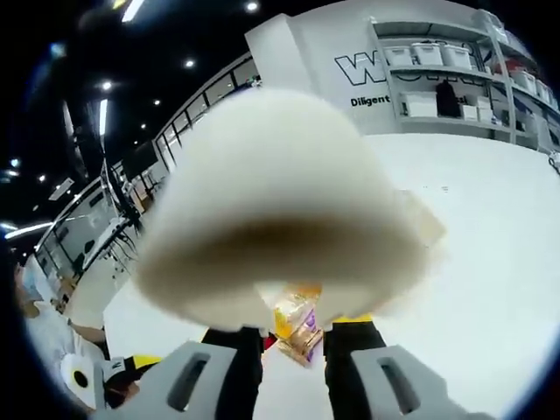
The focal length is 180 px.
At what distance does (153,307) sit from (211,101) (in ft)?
14.025

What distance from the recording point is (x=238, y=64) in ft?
8.083

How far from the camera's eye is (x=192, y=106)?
3.460 m

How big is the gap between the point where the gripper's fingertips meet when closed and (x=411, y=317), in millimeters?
127

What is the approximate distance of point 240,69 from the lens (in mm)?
2522

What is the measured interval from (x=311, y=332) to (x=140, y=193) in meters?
5.033

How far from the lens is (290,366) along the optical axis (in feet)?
0.474

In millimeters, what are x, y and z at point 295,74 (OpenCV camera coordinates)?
(68, -1819, 1819)

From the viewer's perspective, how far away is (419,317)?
138mm

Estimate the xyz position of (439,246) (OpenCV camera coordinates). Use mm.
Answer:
(211, 39, 196)

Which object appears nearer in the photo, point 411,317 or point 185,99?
point 411,317

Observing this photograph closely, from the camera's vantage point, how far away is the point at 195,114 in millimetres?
3572

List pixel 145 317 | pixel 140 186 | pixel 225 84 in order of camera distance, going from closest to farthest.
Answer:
pixel 145 317, pixel 225 84, pixel 140 186

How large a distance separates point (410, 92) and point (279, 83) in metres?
1.629

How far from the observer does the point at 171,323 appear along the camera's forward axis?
22.5 centimetres

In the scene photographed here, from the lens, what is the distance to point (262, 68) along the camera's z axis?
1886 millimetres

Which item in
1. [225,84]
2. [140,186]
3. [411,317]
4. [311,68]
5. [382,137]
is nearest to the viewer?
[411,317]

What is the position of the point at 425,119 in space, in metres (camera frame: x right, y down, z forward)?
(1.339, -0.978, 1.258)

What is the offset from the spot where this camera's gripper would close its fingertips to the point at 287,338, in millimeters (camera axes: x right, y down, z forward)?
(-14, 68, 34)

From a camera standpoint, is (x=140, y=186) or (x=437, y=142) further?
(x=140, y=186)

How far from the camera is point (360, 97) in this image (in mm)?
1878

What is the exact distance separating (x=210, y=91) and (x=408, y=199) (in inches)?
170.91

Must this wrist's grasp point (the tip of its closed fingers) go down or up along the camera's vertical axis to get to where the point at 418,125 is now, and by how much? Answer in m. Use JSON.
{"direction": "up", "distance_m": 1.052}

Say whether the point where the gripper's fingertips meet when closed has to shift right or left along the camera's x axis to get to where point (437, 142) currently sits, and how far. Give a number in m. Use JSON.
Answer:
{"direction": "right", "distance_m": 0.583}

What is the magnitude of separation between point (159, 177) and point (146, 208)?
0.968 m

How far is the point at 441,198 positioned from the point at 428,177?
0.100 metres

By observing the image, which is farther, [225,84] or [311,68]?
[225,84]
